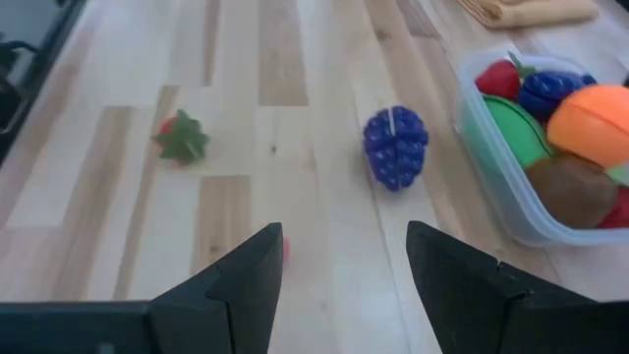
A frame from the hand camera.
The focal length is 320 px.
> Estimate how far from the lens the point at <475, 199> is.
Approximately 25.9 cm
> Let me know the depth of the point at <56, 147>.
Approximately 24.4 cm
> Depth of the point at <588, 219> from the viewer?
Approximately 19.7 cm
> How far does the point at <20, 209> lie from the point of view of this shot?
Approximately 21.5 cm
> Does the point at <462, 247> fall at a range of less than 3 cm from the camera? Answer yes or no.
No
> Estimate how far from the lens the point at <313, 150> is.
Approximately 26.9 cm
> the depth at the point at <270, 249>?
Approximately 8.4 cm
